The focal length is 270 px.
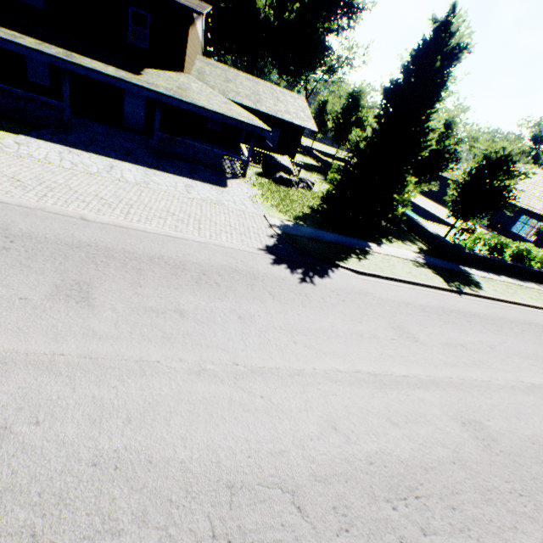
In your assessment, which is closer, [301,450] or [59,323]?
[301,450]

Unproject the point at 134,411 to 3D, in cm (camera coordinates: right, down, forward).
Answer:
(-190, 194, 377)

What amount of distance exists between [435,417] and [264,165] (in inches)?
670

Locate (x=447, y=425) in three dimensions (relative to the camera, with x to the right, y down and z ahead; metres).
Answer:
(3.45, 3.02, 5.32)

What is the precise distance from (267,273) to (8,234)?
236 inches

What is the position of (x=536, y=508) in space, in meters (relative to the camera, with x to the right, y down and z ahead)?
(4.35, 3.89, 4.45)

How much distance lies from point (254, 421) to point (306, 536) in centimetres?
144

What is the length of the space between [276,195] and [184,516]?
1387 centimetres

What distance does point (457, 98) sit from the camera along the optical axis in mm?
64750

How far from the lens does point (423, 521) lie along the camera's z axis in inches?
148

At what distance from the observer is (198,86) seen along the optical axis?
1577 centimetres

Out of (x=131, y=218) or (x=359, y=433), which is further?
(x=131, y=218)

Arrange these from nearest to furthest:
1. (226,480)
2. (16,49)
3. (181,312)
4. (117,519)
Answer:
(117,519) < (226,480) < (181,312) < (16,49)

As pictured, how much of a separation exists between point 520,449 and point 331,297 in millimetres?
4943

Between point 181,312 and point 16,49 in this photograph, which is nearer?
point 181,312

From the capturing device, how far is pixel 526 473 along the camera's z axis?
4.96m

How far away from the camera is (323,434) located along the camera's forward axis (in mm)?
4348

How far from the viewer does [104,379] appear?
399 centimetres

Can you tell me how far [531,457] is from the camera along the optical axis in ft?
17.4

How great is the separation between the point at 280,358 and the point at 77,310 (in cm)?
381

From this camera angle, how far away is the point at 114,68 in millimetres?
12859

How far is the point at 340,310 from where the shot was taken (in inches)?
295

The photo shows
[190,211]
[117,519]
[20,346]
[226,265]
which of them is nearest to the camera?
[117,519]
